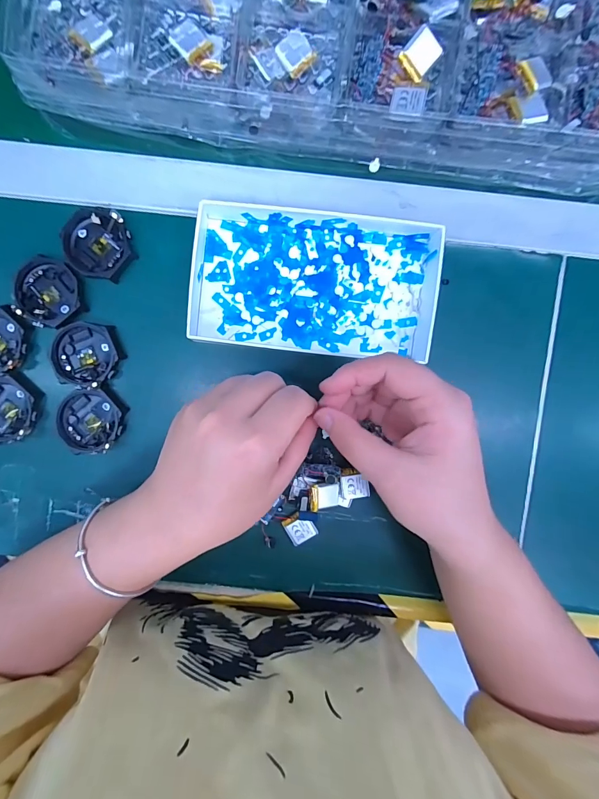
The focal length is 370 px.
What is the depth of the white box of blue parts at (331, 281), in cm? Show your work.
Edge pixels: (190, 269), (437, 297)
True span ~ 18.8 cm
Span in pixels = sqrt((437 - 190)**2 + (297 - 269)**2) = 249 px
Depth = focal length * true span / span in pixels = 370 * 18.8 / 249 = 27.9 cm
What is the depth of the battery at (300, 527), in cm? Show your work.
Edge pixels: (285, 533), (313, 516)
True span ~ 2.6 cm
Span in pixels = sqrt((313 - 285)**2 + (533 - 516)**2) = 33 px
Depth = focal length * true span / span in pixels = 370 * 2.6 / 33 = 29.2 cm
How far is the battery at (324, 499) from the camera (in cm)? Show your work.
Edge pixels: (309, 497), (339, 497)
True span ~ 2.3 cm
Span in pixels = 339 - 309 = 30 px
Depth = focal length * true span / span in pixels = 370 * 2.3 / 30 = 28.4 cm
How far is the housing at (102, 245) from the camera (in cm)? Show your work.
Edge pixels: (62, 246), (133, 246)
True span ~ 5.5 cm
Span in pixels = 133 - 62 = 71 px
Depth = focal length * true span / span in pixels = 370 * 5.5 / 71 = 28.7 cm
